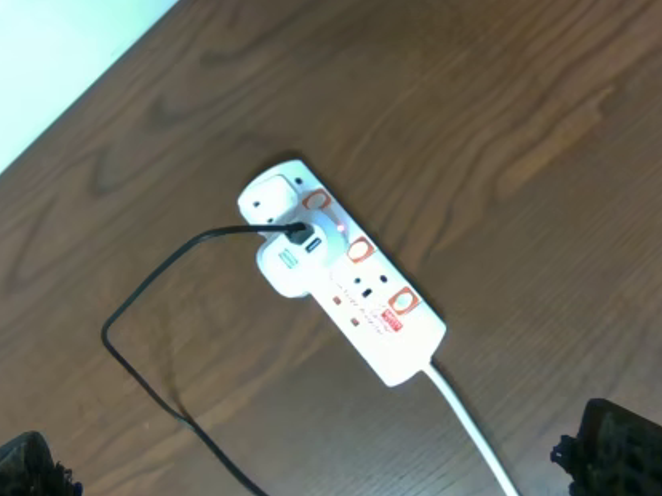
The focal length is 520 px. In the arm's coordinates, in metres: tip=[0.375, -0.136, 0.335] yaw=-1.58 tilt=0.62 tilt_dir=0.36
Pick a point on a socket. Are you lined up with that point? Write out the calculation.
Socket: at (349, 284)
Where the gripper would land if it went straight down: (402, 374)
Error right in the picture ≈ -0.042 m
Error up in the picture ≈ 0.073 m
Picture right, in the arm's axes = (cos(yaw), sin(yaw)) = (cos(-1.58), sin(-1.58)) = (-0.009, -1.000)
Picture up, in the arm's axes = (-sin(yaw), cos(yaw)) = (1.000, -0.009)
Move = error right · picture right + error up · picture up = -0.042 · (-0.009, -1.000) + 0.073 · (1.000, -0.009) = (0.073, 0.041) m
New position = tip + move = (0.375, -0.136) + (0.073, 0.041) = (0.448, -0.095) m
Length of the move = √(0.073² + 0.041²) = 0.084 m
Lined up (within 0.02 m)? 0.084 ≥ 0.02, so no
